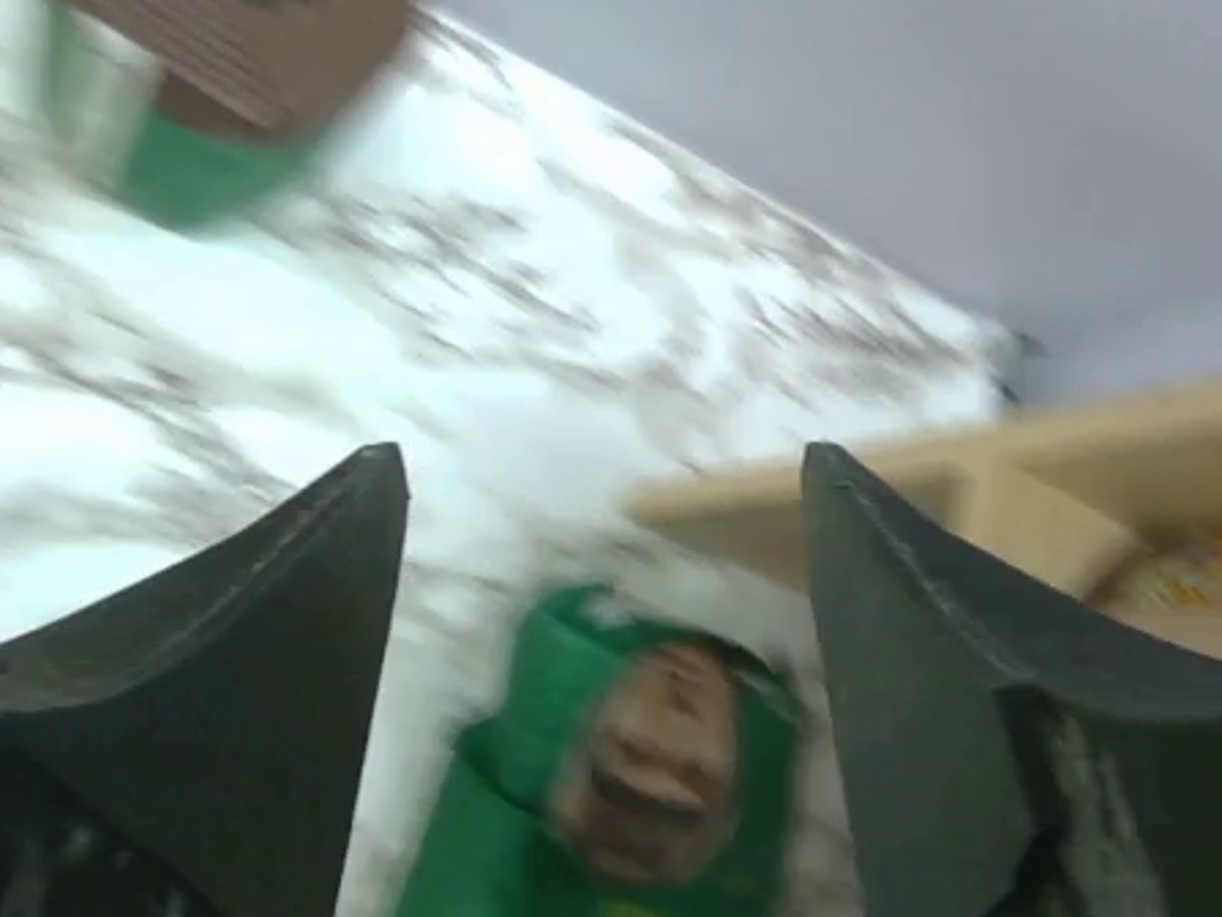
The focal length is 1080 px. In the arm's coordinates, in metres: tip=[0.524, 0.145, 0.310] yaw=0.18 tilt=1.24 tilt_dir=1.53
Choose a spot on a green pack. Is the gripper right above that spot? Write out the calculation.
Green pack: at (609, 831)
Going straight down, the gripper lands at: (198, 594)
Error right in the image: about 0.141 m
Error up in the image: about -0.084 m
Image right, in the arm's axes = (cos(yaw), sin(yaw)) = (cos(0.18), sin(0.18)) = (0.984, 0.179)
Image up, in the arm's axes = (-sin(yaw), cos(yaw)) = (-0.179, 0.984)
Move = error right * image right + error up * image up = 0.141 * (0.984, 0.179) + (-0.084) * (-0.179, 0.984) = (0.154, -0.057) m
Target = tip + move = (0.524, 0.145) + (0.154, -0.057) = (0.678, 0.088) m
Distance to move = sqrt(0.154^2 + (-0.057)^2) = 0.164 m
Lined up (within 0.02 m)? 0.164 >= 0.02, so no
